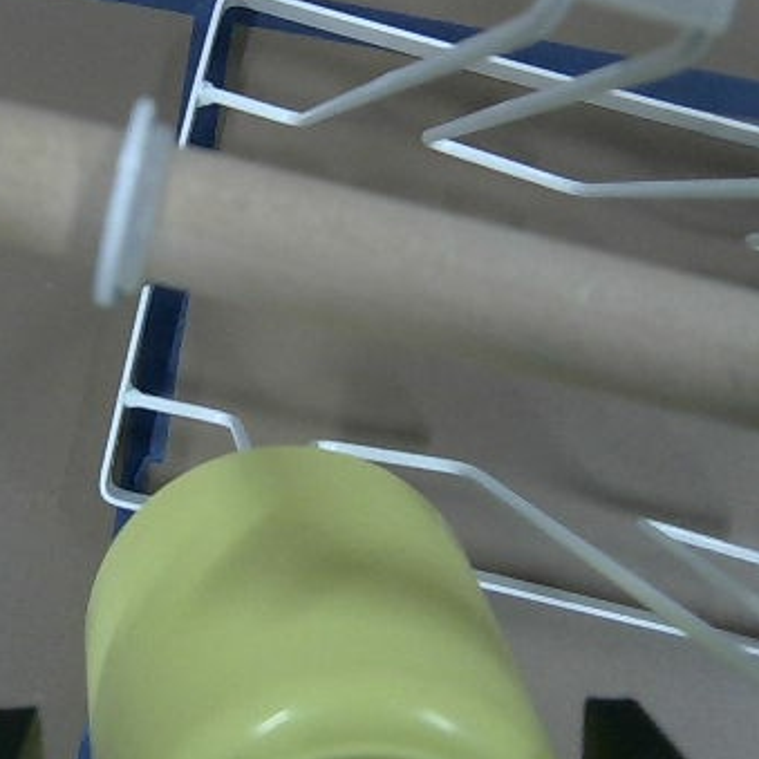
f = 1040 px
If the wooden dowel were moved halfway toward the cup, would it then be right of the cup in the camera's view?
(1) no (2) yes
(2) yes
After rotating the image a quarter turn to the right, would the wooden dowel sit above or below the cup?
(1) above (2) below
(2) below
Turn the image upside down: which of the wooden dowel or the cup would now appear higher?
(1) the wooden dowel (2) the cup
(2) the cup
